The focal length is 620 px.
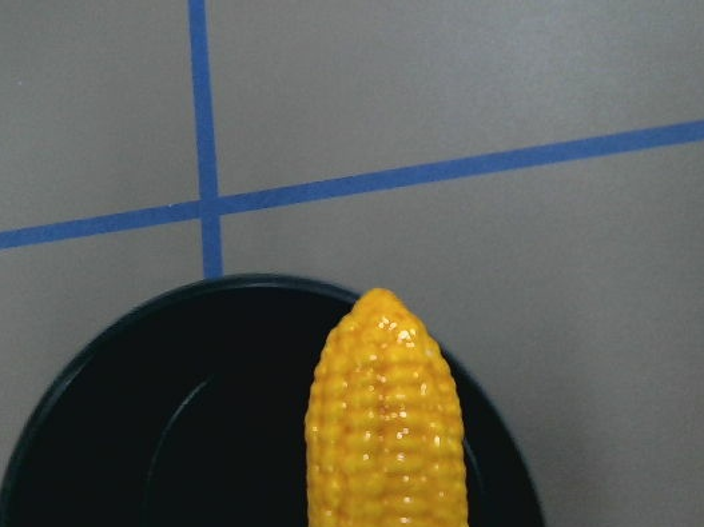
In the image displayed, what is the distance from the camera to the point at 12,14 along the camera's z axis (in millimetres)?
365

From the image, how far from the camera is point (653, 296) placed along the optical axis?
271 mm

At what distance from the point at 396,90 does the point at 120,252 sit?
0.163 metres

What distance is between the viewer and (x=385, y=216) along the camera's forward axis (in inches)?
11.72

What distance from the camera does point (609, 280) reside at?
276mm

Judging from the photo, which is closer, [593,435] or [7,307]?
[593,435]

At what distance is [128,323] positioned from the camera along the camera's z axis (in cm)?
21.4

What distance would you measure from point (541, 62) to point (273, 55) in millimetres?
139

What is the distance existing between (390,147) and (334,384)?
178 millimetres

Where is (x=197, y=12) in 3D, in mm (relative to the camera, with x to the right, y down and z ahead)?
(-87, -142, 345)

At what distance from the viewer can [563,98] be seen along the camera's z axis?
0.988 ft

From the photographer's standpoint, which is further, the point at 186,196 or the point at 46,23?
the point at 46,23

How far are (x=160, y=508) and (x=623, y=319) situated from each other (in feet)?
0.710

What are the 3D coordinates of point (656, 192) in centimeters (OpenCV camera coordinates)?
(13.8, -3.2, 28.3)

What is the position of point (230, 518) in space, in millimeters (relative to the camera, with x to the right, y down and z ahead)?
(-52, 109, 262)

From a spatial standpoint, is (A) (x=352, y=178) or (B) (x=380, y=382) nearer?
(B) (x=380, y=382)

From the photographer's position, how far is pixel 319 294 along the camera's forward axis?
0.695 feet

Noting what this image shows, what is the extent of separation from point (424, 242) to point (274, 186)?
81 millimetres

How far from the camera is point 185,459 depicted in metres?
0.268

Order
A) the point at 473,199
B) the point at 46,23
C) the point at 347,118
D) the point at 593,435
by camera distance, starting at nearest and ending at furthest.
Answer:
the point at 593,435
the point at 473,199
the point at 347,118
the point at 46,23

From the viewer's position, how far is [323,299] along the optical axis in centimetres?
21.4

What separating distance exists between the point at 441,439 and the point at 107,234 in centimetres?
23.3

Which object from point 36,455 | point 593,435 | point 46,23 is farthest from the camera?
point 46,23
